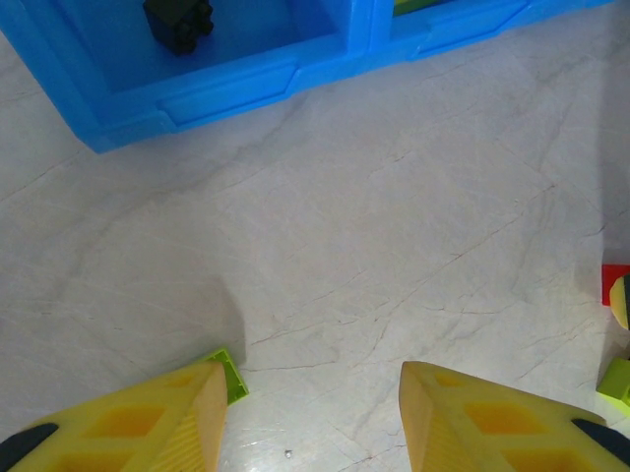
If a cursor that belongs on the black block @ (178,22) sat on the lime-green lego @ (613,387) instead, which way would it be off, left or right?
Right.
To bring the lime-green lego @ (613,387) within the gripper's grasp, should the gripper travel toward the camera image's left side?
No.
To group a napkin with the black block @ (178,22), which side of the photo, left or right, should it be placed on?
Left.
